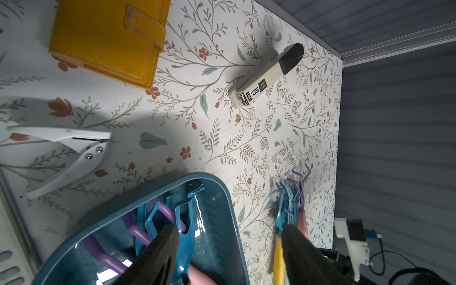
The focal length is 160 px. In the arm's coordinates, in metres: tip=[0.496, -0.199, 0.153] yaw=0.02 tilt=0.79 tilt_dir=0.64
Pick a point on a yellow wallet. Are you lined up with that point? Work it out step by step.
Yellow wallet: pixel (108, 35)
Spot straight below the gripper: (159, 182)
Gap right in the picture ≈ -0.047 m
Gap up in the picture ≈ 0.138 m
Picture right, in the arm's axes = (cos(yaw), sin(yaw)) = (cos(0.02), sin(0.02)) = (1.000, 0.020)
Picture up, in the arm's axes = (-sin(yaw), cos(yaw)) = (-0.020, 1.000)
Move = gap right × picture right + gap up × picture up = -0.047 × (1.000, 0.020) + 0.138 × (-0.020, 1.000) = (-0.050, 0.137) m
Target = tip + move = (0.496, -0.199) + (-0.050, 0.137) = (0.446, -0.062) m
Distance to move = √((-0.050)² + 0.137²) = 0.146 m
Lined up (within 0.02 m)? 0.146 ≥ 0.02, so no
